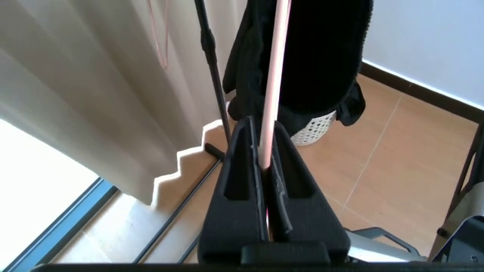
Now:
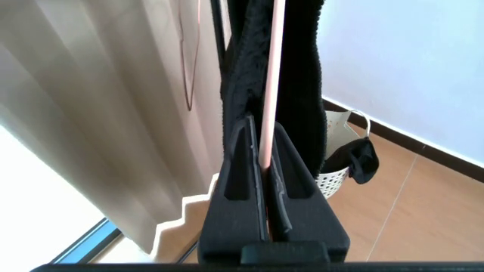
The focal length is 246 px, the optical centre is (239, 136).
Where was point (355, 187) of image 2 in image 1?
[342, 129]
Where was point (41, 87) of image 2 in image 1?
[2, 51]
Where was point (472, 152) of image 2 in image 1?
[455, 88]
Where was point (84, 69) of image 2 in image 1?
[47, 27]
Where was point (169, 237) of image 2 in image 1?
[166, 189]
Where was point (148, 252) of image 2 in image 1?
[148, 204]
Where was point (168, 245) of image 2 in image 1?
[166, 196]
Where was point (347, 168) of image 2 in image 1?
[334, 112]
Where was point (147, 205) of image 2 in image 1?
[141, 162]
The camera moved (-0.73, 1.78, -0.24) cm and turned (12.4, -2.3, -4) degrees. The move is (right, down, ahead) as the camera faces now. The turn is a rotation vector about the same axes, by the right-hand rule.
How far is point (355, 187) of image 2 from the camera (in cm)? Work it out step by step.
Same point in image 1: (342, 129)
Lens distortion: small
With the camera's turn undone = (342, 129) rotated by (-12.4, 2.3, 4) degrees = (354, 191)
Parallax in y = 191 - 187 = 4 px, too small to triangulate
Estimated depth ≈ 130.0 cm
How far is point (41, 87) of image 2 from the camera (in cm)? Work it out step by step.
Same point in image 1: (2, 51)
Lens distortion: small
With the camera's turn undone = (2, 51) rotated by (-12.4, 2.3, 4) degrees = (36, 95)
Parallax in y = 95 - 87 = 8 px, too small to triangulate
Estimated depth ≈ 54.8 cm
